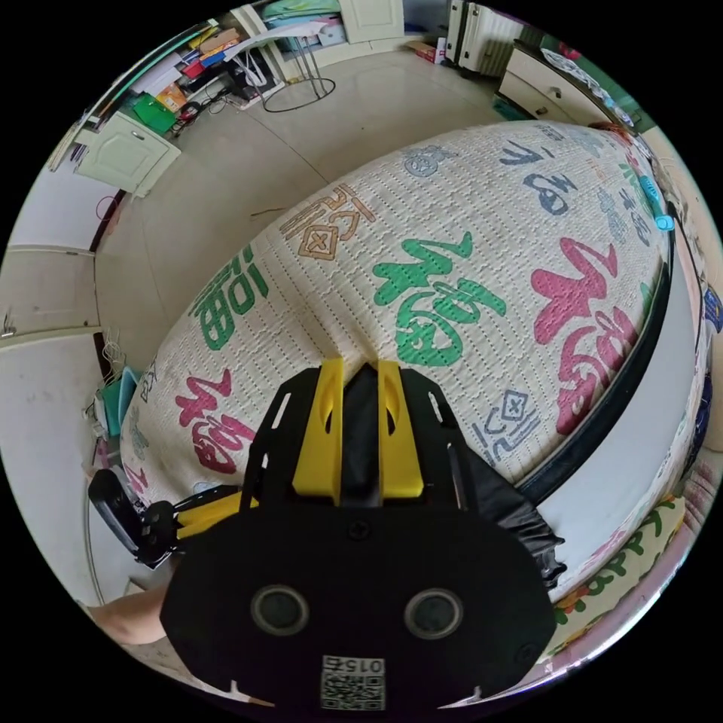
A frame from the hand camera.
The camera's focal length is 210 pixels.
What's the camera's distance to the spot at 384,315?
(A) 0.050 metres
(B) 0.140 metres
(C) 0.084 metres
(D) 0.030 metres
B
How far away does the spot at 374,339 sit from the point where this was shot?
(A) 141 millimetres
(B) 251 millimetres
A
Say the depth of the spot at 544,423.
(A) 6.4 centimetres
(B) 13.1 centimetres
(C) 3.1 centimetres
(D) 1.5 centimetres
B
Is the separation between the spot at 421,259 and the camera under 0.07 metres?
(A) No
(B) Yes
A
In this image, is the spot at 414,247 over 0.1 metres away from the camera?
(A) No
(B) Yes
B
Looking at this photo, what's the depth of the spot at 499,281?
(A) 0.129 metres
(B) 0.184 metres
A
